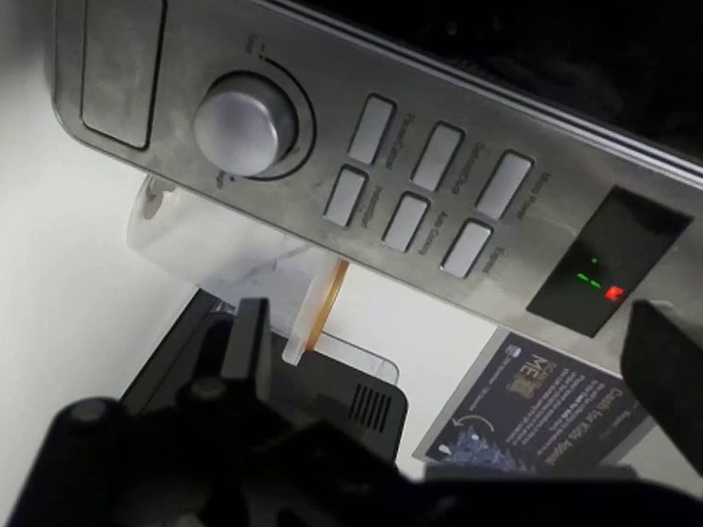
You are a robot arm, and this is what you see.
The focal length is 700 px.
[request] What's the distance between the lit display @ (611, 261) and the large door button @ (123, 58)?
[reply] 16.7 centimeters
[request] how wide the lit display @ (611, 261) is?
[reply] 2.4 centimeters
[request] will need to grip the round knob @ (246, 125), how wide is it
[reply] 3.0 centimeters
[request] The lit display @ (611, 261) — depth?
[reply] 21.1 centimeters
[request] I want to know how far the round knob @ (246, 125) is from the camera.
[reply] 21.4 centimeters
